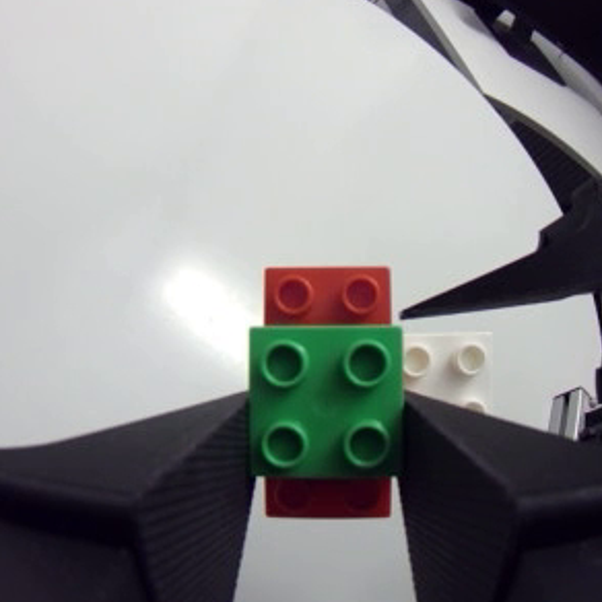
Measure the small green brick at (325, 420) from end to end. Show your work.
Actual size ≈ 3.3 cm
Endpoints: (325, 326), (325, 477)
Size in the image = 477 - 326 = 151 px
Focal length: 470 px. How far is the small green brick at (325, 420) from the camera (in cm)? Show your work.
Depth = focal length * actual size / size in the image = 470 * 3.3 / 151 = 10.3 cm
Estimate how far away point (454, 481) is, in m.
0.061
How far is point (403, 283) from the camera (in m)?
0.427
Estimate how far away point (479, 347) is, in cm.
13.2
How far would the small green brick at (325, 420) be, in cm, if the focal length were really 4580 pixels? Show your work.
Depth = focal length * actual size / size in the image = 4580 * 3.3 / 151 = 100.1 cm
